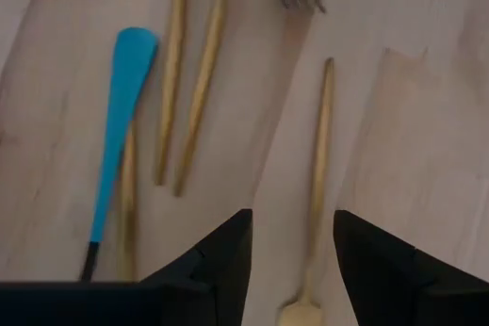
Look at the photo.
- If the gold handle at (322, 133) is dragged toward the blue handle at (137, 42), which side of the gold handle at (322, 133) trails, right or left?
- Right.
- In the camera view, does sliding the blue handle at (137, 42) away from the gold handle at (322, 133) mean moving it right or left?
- Left.
